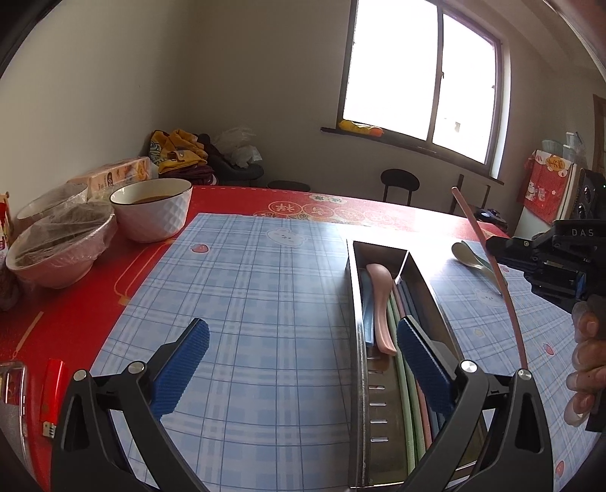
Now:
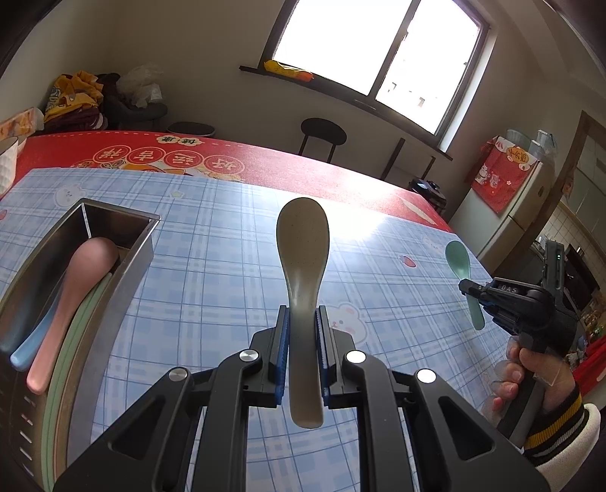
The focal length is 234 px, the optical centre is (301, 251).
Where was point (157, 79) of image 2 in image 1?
[250, 141]
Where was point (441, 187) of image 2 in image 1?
[500, 212]
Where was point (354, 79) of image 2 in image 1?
[411, 126]
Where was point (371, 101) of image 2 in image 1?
[430, 145]
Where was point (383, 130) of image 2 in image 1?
[445, 170]
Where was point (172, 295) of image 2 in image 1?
hidden
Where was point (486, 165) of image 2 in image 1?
[532, 181]
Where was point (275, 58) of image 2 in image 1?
[345, 116]
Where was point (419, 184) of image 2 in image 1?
[482, 213]
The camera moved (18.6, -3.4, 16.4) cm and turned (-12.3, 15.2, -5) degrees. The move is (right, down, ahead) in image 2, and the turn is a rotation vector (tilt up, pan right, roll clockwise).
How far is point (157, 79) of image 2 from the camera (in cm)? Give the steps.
In image 1: (250, 141)
Lens distortion: too large to triangulate
Depth by eye ≈ 64.6 cm
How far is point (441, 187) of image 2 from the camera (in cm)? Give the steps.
In image 1: (500, 212)
Lens distortion: too large to triangulate
Depth by eye ≈ 157.6 cm
